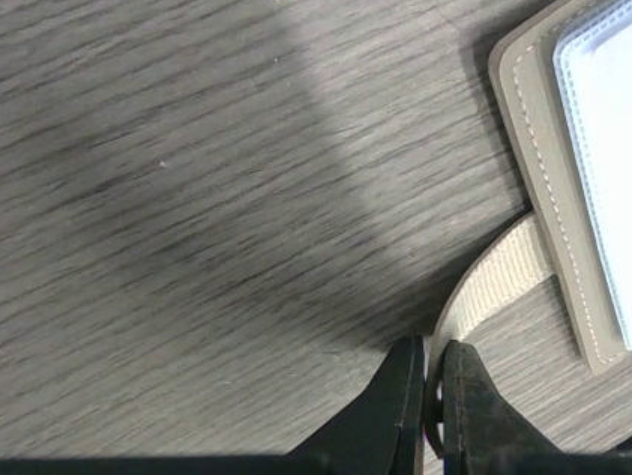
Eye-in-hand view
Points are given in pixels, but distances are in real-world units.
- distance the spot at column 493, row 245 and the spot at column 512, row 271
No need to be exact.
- About 1 cm.
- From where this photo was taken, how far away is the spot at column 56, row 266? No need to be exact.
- About 12 cm.
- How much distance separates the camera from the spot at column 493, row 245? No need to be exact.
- About 14 cm.
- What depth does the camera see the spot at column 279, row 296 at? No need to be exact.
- About 13 cm.
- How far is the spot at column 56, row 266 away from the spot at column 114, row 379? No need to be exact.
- About 3 cm.
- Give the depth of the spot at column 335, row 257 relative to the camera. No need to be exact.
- About 13 cm.
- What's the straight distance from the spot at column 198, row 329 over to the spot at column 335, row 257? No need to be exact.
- About 3 cm.
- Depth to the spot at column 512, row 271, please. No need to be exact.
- About 14 cm.
